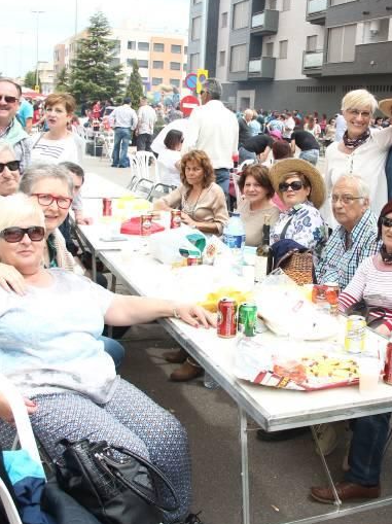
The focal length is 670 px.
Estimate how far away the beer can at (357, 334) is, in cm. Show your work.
Edge pixels: (356, 315), (354, 353)
Actual span ~ 16.0 cm
Span in pixels = sqrt((356 - 354)**2 + (353 - 315)**2) = 38 px
Distance = focal length * actual span / span in pixels = 670 * 16.0 / 38 = 282.1 cm
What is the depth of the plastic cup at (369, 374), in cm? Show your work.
Edge pixels: (369, 357), (369, 391)
Actual span ~ 12.3 cm
Span in pixels = 391 - 357 = 34 px
Distance = focal length * actual span / span in pixels = 670 * 12.3 / 34 = 242.4 cm
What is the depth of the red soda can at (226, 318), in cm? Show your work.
Edge pixels: (227, 298), (226, 338)
Actual span ~ 17.3 cm
Span in pixels = sqrt((227 - 226)**2 + (338 - 298)**2) = 40 px
Distance = focal length * actual span / span in pixels = 670 * 17.3 / 40 = 289.8 cm
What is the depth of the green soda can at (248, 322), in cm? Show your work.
Edge pixels: (247, 302), (249, 337)
Actual span ~ 15.0 cm
Span in pixels = sqrt((249 - 247)**2 + (337 - 302)**2) = 35 px
Distance = focal length * actual span / span in pixels = 670 * 15.0 / 35 = 287.1 cm
